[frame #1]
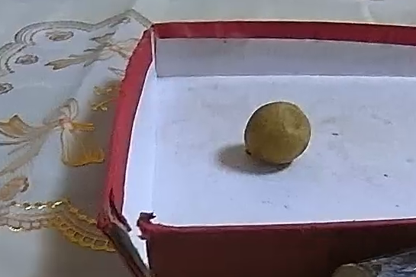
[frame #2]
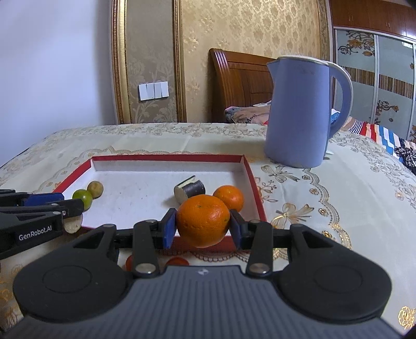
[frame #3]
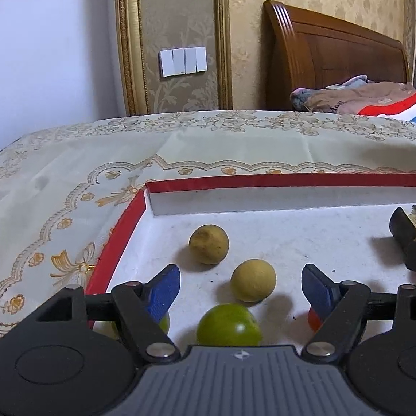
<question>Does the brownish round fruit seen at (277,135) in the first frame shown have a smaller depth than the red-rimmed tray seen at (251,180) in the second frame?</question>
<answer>Yes.</answer>
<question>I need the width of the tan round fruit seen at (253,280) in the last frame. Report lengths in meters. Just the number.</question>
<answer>0.029</answer>
